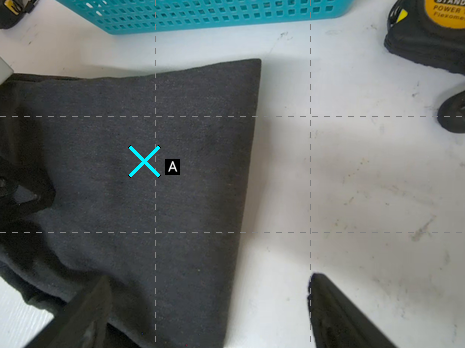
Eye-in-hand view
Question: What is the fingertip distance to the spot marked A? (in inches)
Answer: 4.8

